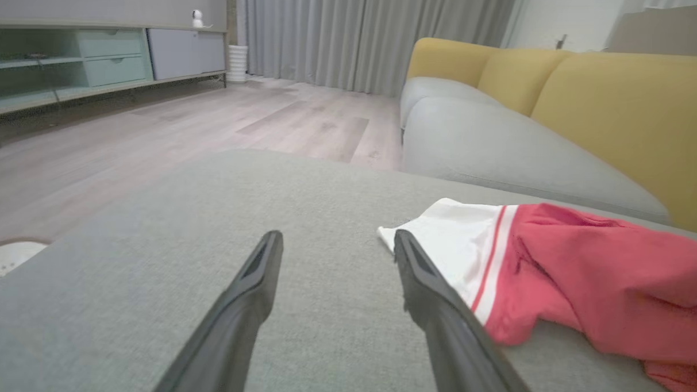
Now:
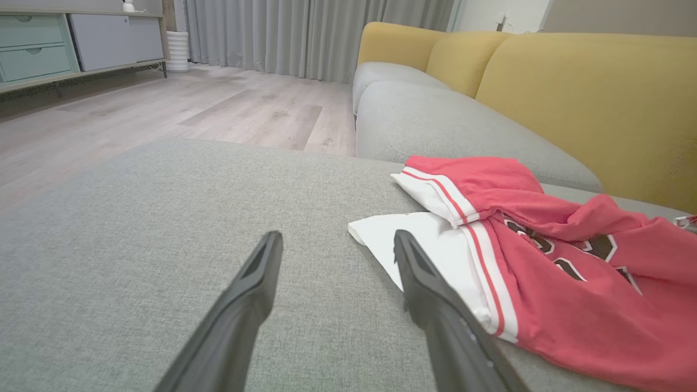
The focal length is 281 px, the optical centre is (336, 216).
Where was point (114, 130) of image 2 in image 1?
[179, 134]
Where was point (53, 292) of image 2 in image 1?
[161, 275]
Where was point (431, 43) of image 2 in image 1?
[484, 59]
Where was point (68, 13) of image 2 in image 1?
[147, 28]
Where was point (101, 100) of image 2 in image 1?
[169, 107]
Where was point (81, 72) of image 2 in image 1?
[154, 80]
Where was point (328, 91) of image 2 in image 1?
[375, 104]
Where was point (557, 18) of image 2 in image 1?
[626, 37]
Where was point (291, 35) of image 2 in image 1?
[343, 50]
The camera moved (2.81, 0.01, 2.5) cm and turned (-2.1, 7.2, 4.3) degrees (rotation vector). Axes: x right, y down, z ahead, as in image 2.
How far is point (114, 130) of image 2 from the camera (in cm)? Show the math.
In image 1: (179, 134)
Lens distortion: too large to triangulate
Depth ≈ 137.1 cm
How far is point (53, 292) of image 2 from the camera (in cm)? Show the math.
In image 1: (161, 275)
Lens distortion: too large to triangulate
Depth ≈ 18.4 cm
